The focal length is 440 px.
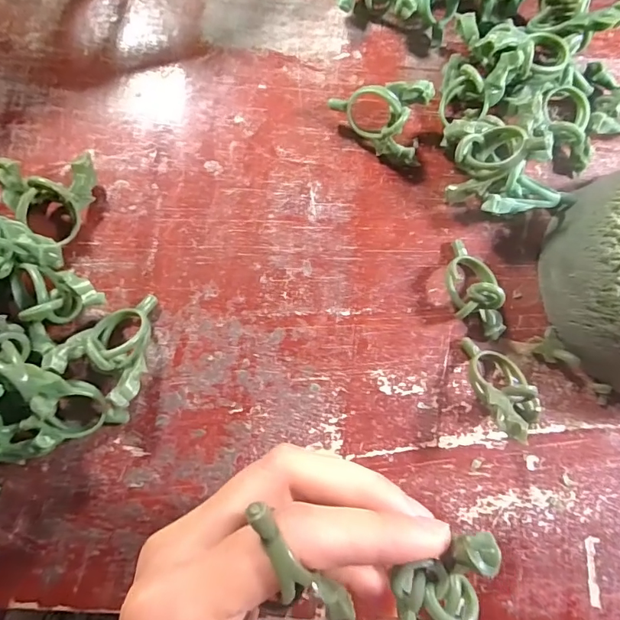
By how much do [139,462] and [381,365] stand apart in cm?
11.2

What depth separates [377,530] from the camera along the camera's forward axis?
0.395 ft

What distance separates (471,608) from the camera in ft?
0.401

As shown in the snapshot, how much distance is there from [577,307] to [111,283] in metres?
0.205

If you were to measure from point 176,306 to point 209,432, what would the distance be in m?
0.056

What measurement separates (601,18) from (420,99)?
0.280 feet

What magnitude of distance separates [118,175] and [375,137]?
4.72 inches

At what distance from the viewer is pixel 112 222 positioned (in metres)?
0.200

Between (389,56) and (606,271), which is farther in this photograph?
(389,56)

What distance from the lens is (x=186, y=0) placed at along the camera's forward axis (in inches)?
8.43

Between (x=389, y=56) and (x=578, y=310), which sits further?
(x=389, y=56)

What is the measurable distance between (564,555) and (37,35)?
13.31 inches

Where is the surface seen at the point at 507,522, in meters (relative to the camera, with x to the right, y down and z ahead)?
(0.088, 0.094, 0.197)

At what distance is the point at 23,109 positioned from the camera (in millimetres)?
203

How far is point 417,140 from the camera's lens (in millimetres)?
214

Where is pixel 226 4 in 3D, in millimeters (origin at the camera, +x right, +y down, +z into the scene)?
(-41, -151, 216)

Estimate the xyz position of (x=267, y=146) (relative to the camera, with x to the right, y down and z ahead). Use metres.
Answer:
(-0.020, -0.078, 0.209)

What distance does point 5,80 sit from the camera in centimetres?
20.4

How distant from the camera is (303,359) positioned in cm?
19.9

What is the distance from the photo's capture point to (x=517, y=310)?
0.208m

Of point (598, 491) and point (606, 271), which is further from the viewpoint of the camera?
point (598, 491)
